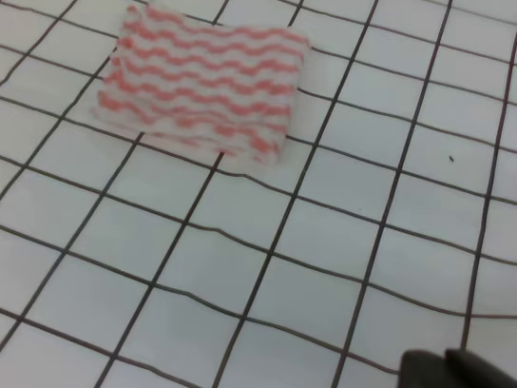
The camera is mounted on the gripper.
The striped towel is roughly 112 mm across.
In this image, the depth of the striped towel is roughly 338 mm.
